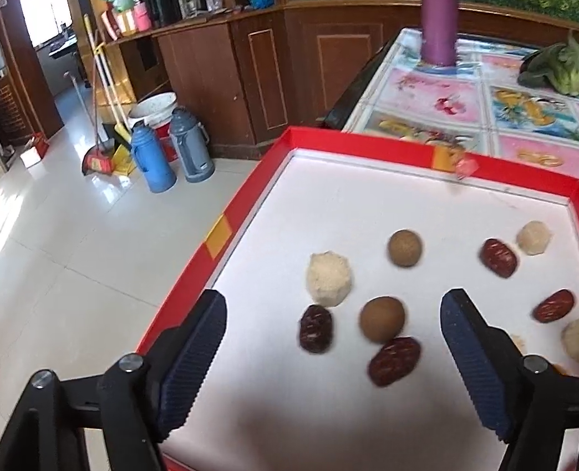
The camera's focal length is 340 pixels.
Input: Compute the depth of the spot at <572, 247> in camera coordinates.
A: 29.7 cm
B: 19.1 cm
Output: B
Input: Distance from the spot at <259, 109> to the red-rimmed tray located at <247, 196>?
A: 85.1 cm
B: 138.5 cm
Output: B
Input: What is the direct line distance between the spot at <416, 416> and the spot at <529, 221>?
A: 28.4 cm
B: 15.5 cm
C: 4.6 cm
D: 8.5 cm
Output: B
Input: Please give distance of the spot at <409, 111> from the spot at <386, 95>.
A: 2.4 cm
B: 4.2 cm
Output: B
Input: Find the depth of the red-rimmed tray located at <247, 196>.
A: 50.4 cm
B: 11.4 cm
C: 24.0 cm
D: 105.9 cm
Output: C
Input: The spot at <572, 247> from the spot at <360, 129>, distance?
A: 46.1 cm
B: 22.7 cm
Output: B
